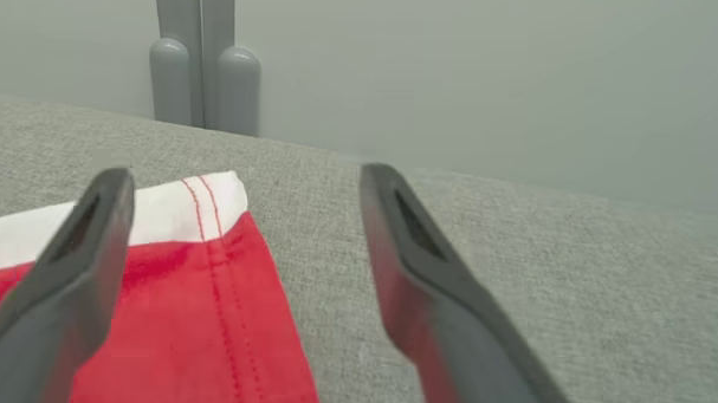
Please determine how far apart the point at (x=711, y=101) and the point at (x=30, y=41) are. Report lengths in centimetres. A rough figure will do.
58
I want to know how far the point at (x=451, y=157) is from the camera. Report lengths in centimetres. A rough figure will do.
55
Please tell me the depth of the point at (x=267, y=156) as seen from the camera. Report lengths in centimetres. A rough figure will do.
23
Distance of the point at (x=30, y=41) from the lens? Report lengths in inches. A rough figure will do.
20
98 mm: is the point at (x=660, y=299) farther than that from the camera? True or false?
true
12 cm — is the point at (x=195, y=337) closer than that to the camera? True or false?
false
